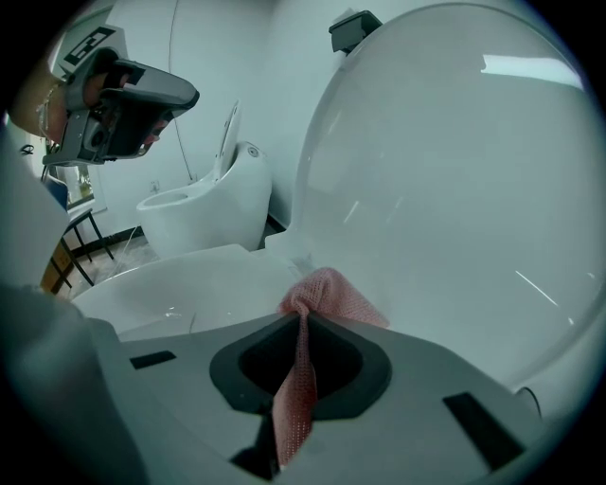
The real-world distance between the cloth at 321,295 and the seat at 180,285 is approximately 16 cm.
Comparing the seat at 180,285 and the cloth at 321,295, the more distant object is the seat.
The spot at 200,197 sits 46 cm from the camera.
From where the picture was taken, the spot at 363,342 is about 6 cm away.
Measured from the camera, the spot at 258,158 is 55 cm away.
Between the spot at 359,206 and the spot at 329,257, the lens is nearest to the spot at 359,206.
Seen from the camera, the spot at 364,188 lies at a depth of 15 cm.
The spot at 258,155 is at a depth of 55 cm.
